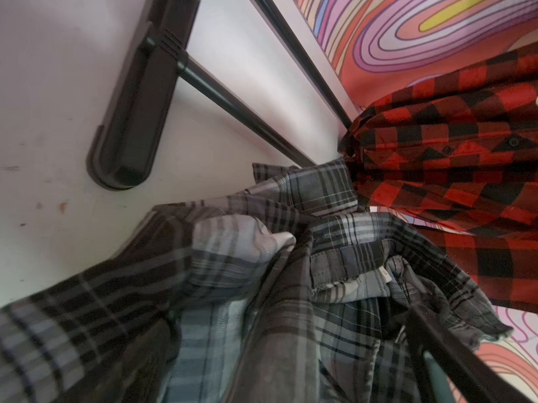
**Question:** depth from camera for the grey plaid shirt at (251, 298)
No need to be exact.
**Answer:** 5 inches

